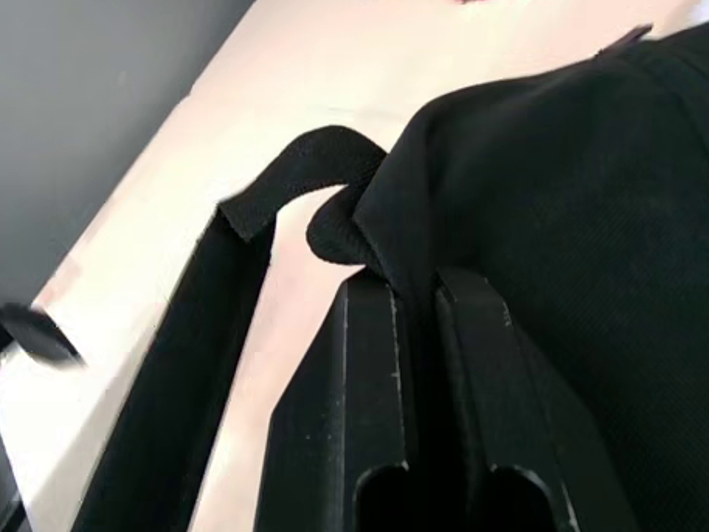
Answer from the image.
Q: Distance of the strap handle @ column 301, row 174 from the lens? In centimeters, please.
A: Close to 11.3cm.
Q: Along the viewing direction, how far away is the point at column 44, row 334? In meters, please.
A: I'd estimate 0.266m.
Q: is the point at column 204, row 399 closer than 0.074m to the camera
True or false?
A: false
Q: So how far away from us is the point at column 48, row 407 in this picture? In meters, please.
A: Roughly 0.509m from the viewpoint.
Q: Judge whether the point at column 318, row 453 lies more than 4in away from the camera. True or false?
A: false
